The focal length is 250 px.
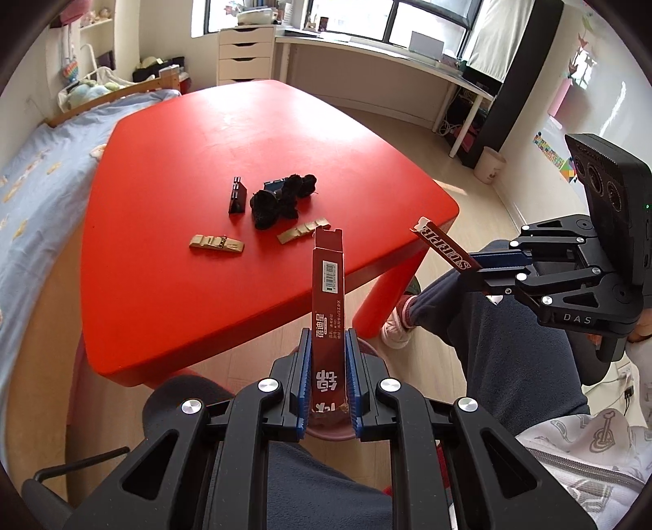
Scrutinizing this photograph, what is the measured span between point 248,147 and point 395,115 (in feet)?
6.460

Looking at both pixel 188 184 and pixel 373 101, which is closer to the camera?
pixel 188 184

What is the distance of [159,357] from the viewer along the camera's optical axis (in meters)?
0.165

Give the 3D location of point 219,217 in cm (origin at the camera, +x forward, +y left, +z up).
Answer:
(25.3, 12.1, 6.4)

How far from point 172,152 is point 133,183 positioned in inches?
3.45

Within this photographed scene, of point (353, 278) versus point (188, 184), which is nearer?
point (353, 278)

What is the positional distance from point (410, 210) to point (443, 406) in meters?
0.281

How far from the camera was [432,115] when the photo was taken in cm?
172.4

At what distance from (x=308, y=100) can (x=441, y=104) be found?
5.961ft

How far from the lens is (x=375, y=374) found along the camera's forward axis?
0.288ft

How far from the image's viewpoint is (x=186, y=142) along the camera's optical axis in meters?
0.339

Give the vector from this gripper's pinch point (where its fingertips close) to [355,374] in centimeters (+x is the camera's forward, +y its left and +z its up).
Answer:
(-4.4, -1.0, -0.1)

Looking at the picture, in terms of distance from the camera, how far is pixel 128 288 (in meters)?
0.188

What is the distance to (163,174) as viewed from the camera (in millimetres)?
285

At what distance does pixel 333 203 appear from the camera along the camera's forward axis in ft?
0.959

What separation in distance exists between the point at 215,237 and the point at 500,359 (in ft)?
1.123

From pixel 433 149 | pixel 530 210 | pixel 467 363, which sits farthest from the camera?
pixel 433 149

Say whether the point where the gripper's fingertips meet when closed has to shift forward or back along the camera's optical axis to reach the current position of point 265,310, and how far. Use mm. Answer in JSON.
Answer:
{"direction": "forward", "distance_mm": 74}

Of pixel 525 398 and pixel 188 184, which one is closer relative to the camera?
pixel 525 398

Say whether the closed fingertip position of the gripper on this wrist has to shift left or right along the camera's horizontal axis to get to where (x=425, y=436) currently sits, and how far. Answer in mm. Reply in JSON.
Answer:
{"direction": "right", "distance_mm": 27}

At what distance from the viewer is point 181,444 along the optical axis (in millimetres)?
49

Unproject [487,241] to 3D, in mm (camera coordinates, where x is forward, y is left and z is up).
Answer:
(1090, -811, 180)

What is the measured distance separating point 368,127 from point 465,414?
1.887 metres

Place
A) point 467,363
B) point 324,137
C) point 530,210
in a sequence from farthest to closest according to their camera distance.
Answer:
1. point 530,210
2. point 324,137
3. point 467,363

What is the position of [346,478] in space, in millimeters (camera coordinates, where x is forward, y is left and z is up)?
(198, -18, -210)

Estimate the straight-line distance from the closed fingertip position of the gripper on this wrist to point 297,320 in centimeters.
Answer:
59.4

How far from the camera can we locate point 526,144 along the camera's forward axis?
1.080 metres
